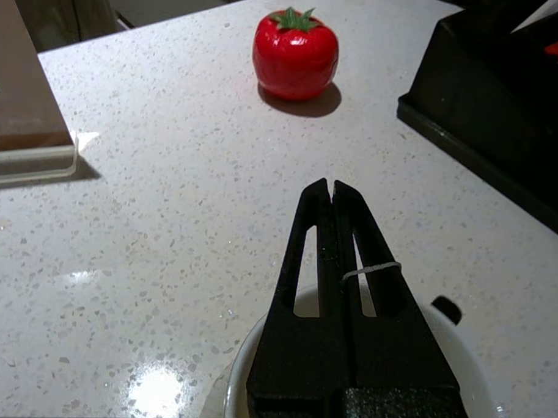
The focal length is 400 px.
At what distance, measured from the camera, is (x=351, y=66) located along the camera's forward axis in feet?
1.37

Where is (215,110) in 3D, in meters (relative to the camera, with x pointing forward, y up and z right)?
(0.355, 0.087, -0.056)

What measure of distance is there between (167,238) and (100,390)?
0.324 feet

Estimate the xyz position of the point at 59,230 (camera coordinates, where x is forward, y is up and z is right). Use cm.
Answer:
(26.7, -1.5, -14.4)

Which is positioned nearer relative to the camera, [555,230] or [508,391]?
[508,391]

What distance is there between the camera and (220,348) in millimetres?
230

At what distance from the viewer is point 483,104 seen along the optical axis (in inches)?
11.96

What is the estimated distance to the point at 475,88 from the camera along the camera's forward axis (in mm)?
303

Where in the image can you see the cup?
(467, 377)

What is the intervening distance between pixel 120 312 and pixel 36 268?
0.204 ft

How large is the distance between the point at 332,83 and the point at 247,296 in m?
0.24

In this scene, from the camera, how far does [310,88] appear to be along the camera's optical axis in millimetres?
347

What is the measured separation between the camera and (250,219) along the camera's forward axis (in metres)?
0.29

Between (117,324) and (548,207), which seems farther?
(548,207)

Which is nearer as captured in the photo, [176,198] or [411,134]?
[176,198]

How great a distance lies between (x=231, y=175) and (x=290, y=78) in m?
0.10

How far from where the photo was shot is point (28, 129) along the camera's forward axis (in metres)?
0.28

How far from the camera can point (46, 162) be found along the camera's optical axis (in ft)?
0.96
